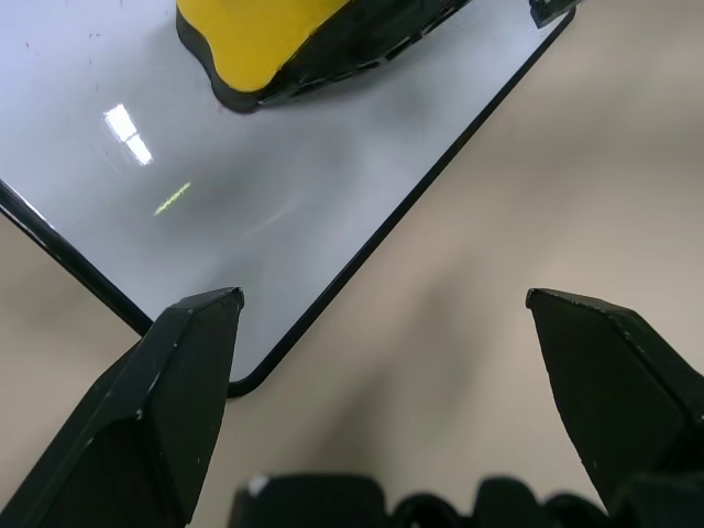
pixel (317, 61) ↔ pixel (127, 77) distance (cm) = 5.4
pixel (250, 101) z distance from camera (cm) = 13.4
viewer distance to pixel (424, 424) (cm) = 14.3
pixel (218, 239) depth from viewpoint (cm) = 12.9
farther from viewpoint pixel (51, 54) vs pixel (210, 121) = pixel (210, 121)
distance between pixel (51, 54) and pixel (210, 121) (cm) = 4.2
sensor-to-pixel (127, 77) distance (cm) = 12.1
